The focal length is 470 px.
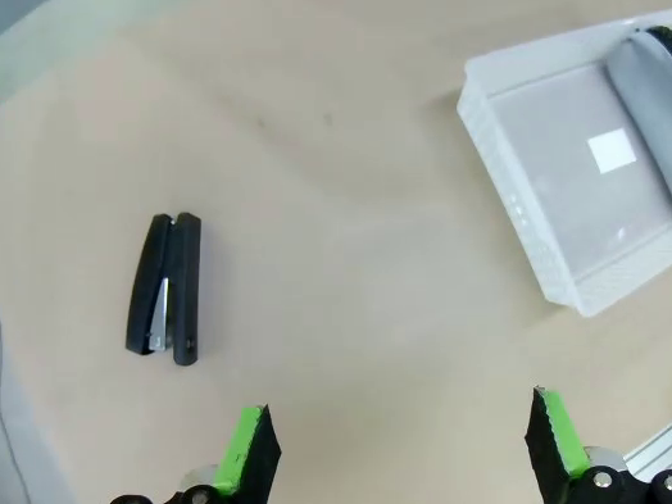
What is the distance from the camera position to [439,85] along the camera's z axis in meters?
0.397

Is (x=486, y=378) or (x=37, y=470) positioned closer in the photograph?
(x=486, y=378)

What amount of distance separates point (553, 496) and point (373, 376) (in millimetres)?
276

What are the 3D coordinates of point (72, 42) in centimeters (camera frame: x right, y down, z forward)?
(-93.5, -74.0, 135.2)

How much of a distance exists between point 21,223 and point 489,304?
1.448ft

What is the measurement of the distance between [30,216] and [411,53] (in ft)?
1.281

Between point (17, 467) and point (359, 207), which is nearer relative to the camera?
point (359, 207)

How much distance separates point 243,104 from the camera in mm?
393

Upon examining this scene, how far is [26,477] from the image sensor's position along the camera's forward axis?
1204mm

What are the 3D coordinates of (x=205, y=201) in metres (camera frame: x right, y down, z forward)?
(-0.110, -0.043, 0.384)

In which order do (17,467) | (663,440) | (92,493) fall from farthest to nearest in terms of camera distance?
(17,467) > (663,440) > (92,493)

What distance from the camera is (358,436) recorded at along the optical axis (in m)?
0.367

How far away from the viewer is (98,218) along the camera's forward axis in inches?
15.04

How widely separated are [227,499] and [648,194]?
0.458m

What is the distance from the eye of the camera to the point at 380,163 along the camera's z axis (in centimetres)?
38.9

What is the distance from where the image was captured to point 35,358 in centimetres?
36.9

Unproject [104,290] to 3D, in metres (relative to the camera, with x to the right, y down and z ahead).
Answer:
(-0.204, 0.032, 0.376)

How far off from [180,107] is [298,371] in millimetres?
254

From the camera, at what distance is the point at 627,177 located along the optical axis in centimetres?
39.0

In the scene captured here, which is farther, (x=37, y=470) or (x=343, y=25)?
(x=37, y=470)

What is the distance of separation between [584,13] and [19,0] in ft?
6.131

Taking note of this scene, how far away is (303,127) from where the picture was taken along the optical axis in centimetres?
39.1

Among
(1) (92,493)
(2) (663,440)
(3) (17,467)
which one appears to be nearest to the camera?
(1) (92,493)
